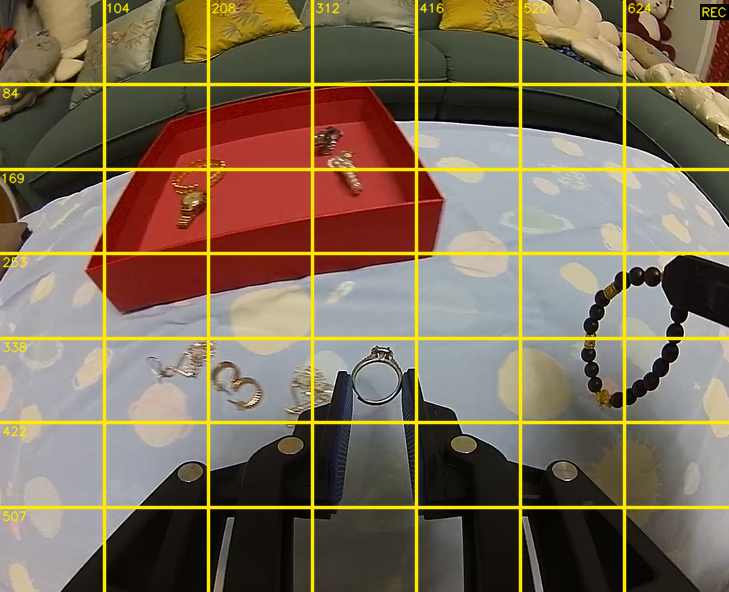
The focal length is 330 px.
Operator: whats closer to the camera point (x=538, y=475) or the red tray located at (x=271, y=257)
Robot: The nearer one is point (x=538, y=475).
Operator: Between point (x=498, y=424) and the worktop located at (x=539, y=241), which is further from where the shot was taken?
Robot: That's the worktop located at (x=539, y=241).
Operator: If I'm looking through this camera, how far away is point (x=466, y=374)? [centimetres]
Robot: Point (x=466, y=374) sits about 17.6 centimeters away.
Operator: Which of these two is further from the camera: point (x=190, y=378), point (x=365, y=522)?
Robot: Point (x=190, y=378), I'd say.
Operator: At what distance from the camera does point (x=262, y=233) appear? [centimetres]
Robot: Point (x=262, y=233) sits about 18.0 centimeters away.
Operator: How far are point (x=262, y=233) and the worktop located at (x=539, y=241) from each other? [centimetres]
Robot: Straight line: 20.9 centimeters.
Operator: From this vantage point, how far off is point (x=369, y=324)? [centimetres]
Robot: 19.7 centimeters.
